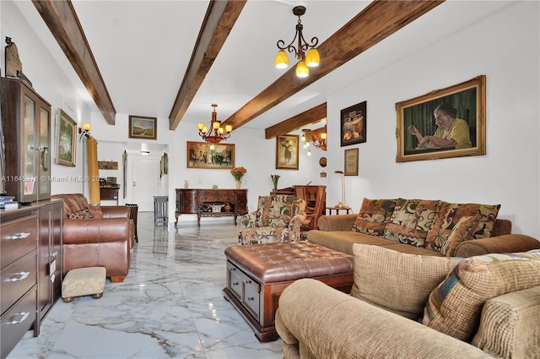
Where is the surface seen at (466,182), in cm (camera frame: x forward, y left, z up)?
(320, -200, -3)

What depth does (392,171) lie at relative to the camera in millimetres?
4113

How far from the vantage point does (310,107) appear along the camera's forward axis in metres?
6.59

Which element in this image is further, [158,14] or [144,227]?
[144,227]

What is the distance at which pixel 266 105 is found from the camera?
5.32m

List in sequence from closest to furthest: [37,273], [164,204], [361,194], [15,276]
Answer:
[15,276], [37,273], [361,194], [164,204]

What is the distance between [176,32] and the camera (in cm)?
330

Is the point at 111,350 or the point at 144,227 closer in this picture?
the point at 111,350

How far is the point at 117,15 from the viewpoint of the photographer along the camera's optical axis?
2.96 metres

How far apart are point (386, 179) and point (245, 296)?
2.63 m

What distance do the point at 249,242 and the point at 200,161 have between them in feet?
15.6

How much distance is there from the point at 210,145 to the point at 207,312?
19.7 feet

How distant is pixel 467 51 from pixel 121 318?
401cm

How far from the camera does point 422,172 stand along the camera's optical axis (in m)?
3.69

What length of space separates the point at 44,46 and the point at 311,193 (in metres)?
4.96

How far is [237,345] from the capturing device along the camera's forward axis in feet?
6.75

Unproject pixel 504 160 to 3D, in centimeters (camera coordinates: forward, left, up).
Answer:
(287, -213, 17)

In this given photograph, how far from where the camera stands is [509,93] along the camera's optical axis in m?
2.83

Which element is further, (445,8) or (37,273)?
(445,8)

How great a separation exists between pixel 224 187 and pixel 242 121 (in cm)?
235

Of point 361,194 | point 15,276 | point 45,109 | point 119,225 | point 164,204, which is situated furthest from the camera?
point 164,204

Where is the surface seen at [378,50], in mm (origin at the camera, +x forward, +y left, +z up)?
(3703, -1277, 1520)

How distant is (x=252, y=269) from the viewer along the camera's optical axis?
2283 millimetres
